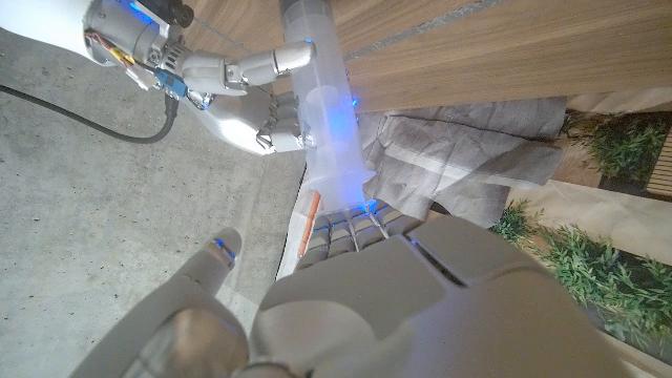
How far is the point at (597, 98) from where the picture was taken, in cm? 39.5 centimetres
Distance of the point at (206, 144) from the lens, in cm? 80.1 centimetres
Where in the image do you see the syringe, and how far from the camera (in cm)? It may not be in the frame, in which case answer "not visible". (326, 116), 18.9 centimetres
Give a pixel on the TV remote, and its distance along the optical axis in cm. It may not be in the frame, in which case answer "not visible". not visible
